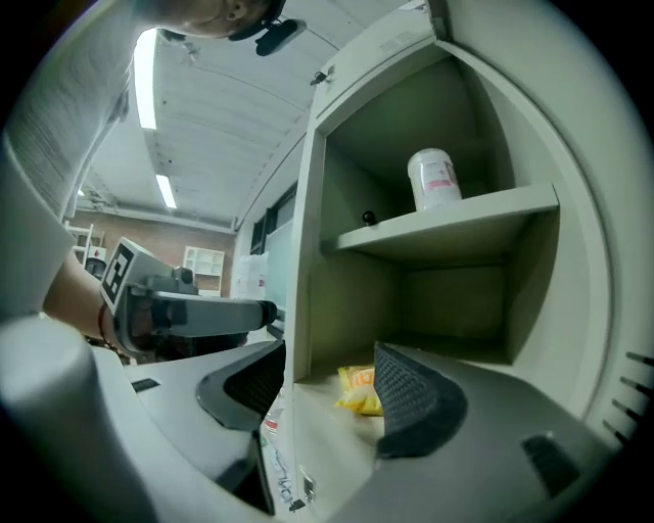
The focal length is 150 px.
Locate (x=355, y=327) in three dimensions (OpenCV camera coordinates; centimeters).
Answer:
(5.7, 12.7, 30.0)

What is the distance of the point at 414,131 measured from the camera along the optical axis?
231mm

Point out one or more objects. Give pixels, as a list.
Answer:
- bag (357,387)

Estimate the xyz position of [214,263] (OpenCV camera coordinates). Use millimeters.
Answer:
(-2875, -51, 3432)

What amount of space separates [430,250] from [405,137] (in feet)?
0.82

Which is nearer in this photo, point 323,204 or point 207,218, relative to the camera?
point 323,204

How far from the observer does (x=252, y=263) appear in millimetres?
1230

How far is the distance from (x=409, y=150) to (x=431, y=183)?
250 millimetres

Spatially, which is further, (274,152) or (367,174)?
(274,152)

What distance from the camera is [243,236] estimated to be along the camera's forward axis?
11.416 feet

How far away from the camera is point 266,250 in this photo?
110.76 inches

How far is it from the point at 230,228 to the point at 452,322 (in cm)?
463.8

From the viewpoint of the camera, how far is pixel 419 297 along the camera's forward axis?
43.3 cm

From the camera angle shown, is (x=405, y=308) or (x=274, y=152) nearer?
(x=405, y=308)

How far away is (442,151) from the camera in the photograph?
0.428 ft

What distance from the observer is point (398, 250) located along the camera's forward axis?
24.2 cm

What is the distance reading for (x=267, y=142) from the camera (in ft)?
5.38

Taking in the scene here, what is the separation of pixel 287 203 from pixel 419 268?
8.309 ft
